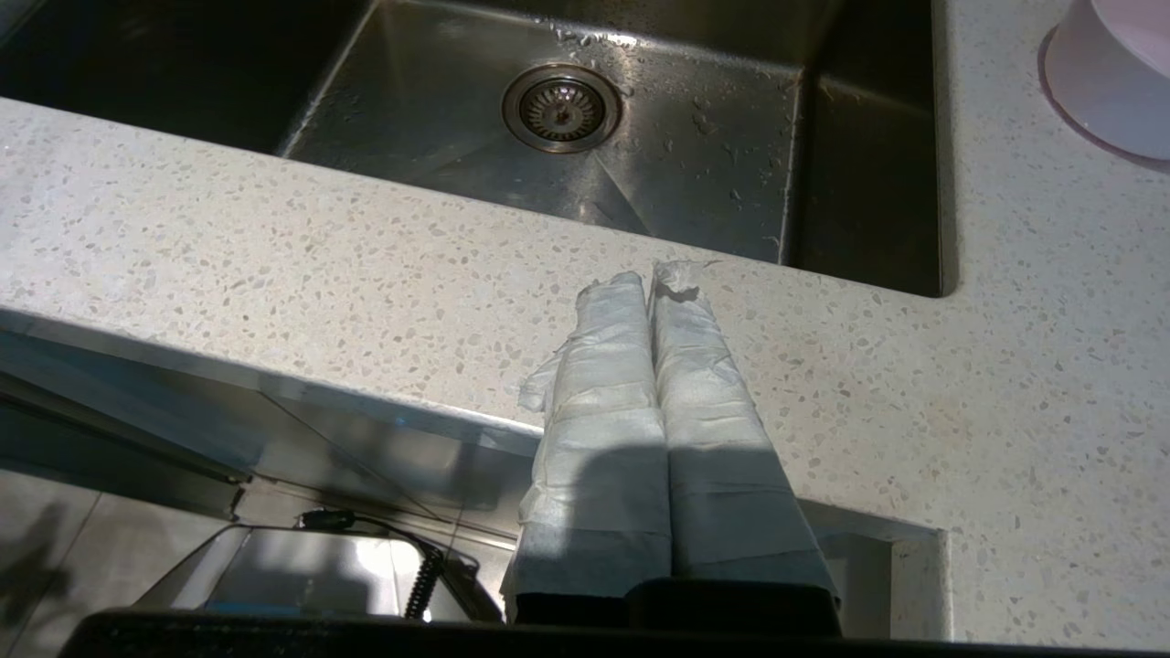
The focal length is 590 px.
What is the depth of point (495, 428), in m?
0.22
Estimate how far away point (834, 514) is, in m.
0.21
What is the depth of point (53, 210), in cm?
24.9
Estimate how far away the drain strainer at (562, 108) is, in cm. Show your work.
Actual size ≈ 11.8 cm
Edge pixels: (503, 108), (619, 108)
Apparent size = 619 - 503 = 116 px
Depth = focal length * actual size / apparent size = 590 * 11.8 / 116 = 60.0 cm
